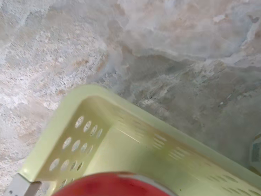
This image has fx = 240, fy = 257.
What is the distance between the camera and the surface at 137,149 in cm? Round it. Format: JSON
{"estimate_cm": 21}

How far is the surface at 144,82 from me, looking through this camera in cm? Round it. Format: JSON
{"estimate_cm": 23}

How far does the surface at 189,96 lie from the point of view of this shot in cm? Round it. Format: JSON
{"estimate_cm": 22}

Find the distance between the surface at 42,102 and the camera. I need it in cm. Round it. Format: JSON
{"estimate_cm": 23}

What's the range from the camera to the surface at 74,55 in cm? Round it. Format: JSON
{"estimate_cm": 24}

